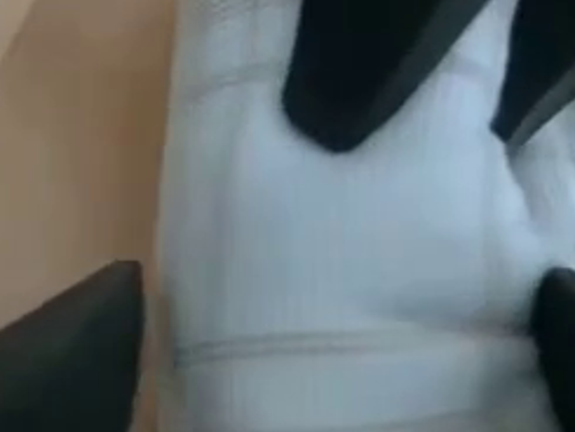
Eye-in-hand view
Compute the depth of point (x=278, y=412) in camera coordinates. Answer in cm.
9.9 centimeters
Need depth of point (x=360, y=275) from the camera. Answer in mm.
103 millimeters
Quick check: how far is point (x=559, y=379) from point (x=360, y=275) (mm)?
28 millimeters
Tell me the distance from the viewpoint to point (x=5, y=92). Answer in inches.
4.9 inches
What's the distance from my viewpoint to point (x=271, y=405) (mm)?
99 millimeters
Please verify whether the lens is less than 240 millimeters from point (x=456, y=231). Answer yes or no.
yes
